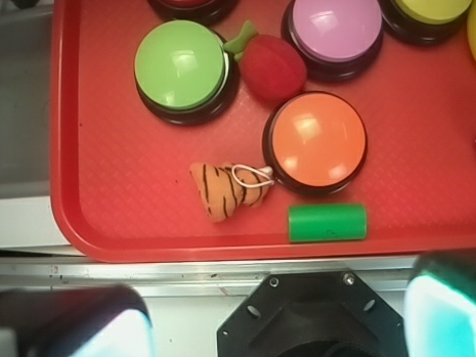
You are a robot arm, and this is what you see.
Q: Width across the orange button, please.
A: 8.1cm.
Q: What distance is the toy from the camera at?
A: 25.0cm.
